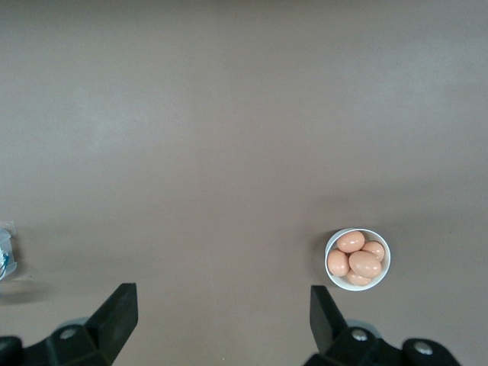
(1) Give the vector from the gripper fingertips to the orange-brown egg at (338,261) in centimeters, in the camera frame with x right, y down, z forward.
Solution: (17.7, 7.9, 36.6)
